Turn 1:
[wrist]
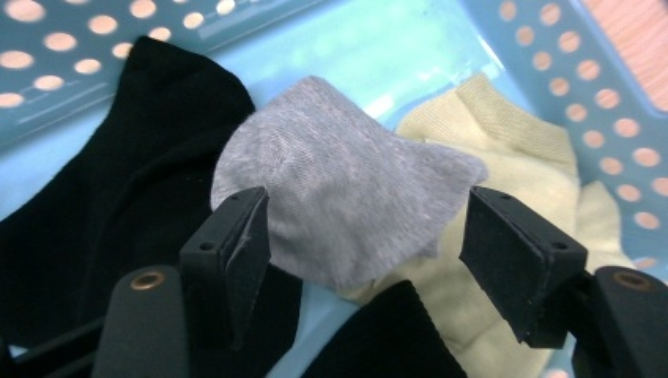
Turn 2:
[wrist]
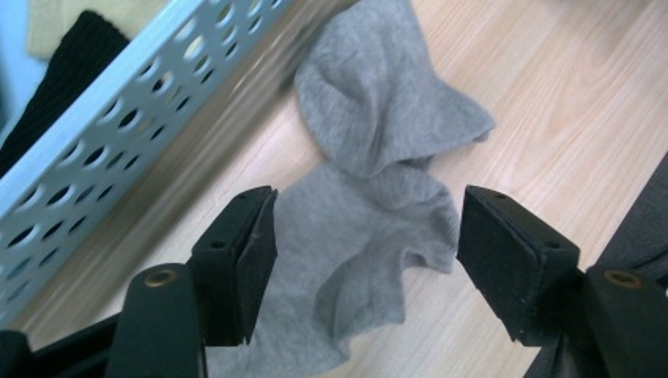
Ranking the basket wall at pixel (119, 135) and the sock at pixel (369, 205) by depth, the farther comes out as the sock.
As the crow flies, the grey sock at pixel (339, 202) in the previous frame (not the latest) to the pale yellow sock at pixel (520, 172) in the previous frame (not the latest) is 0.09 m.
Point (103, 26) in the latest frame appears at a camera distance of 0.14 m.
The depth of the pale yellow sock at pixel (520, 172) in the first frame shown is 0.16 m.
